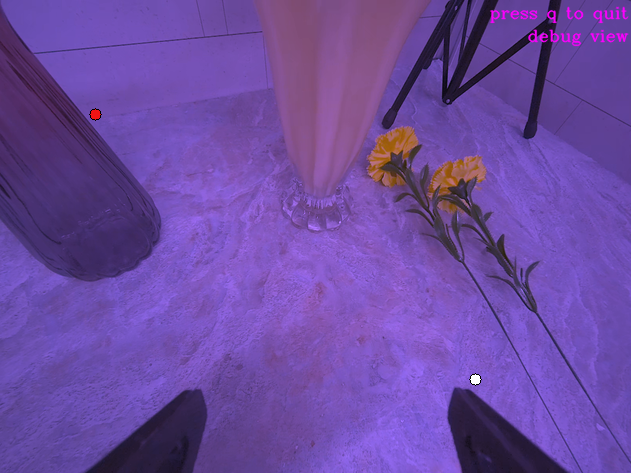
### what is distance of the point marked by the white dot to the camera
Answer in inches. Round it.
9 inches, roughly.

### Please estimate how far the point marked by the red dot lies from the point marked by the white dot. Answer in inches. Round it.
They're about 22 inches apart.

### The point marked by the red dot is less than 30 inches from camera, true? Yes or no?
yes

